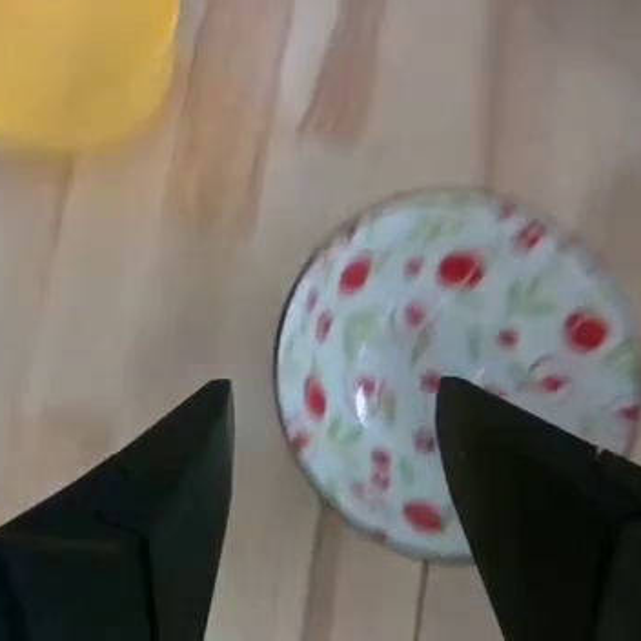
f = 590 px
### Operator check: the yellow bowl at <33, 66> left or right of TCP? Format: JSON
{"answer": "left"}

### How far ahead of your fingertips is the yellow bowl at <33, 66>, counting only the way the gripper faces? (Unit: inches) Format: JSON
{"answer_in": 6.8}

